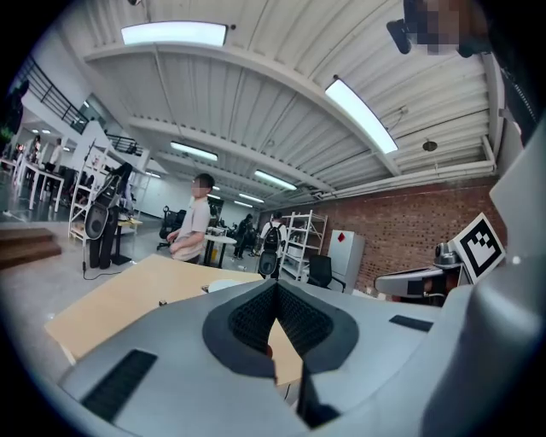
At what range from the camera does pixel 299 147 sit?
7.797 ft

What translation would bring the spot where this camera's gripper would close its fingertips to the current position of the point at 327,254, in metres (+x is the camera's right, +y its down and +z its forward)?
(1.445, 0.996, 3.275)

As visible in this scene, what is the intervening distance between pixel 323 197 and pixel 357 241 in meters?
1.751

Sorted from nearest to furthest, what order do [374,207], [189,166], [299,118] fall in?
[299,118] → [374,207] → [189,166]

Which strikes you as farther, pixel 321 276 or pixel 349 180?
pixel 349 180

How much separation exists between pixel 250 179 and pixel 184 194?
3.088 meters

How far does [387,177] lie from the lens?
7.749ft

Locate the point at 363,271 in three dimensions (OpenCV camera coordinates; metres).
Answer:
(1.914, 1.192, 2.375)

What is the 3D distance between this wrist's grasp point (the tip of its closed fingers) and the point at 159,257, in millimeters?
1196

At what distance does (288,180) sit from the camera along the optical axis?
407.8 centimetres

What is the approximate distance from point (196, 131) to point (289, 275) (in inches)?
175.42

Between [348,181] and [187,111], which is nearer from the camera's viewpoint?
[187,111]

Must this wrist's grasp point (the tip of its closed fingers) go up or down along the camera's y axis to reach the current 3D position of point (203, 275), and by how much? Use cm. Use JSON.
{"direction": "down", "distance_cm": 37.9}

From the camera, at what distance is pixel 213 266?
2.774 meters

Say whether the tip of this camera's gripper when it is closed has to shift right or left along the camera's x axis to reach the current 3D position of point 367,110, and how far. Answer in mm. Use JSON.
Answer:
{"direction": "right", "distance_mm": 934}

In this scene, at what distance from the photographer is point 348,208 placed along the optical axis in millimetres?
3171

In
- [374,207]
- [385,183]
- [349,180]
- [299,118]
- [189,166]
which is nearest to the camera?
[299,118]

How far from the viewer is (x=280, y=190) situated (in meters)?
5.000

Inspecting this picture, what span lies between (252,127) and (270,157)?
0.940 metres

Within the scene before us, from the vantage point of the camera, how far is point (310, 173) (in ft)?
10.907

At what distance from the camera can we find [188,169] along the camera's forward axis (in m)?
4.500

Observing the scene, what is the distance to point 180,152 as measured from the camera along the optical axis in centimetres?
331.4

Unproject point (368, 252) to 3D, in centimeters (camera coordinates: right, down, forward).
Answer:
(202.5, 76.4, 241.0)

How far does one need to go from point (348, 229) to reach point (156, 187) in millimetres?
7452

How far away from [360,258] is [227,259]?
11.735 ft

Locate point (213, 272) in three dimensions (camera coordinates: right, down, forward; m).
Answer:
(-0.496, 0.451, 0.943)

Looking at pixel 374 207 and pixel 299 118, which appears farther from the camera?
pixel 374 207
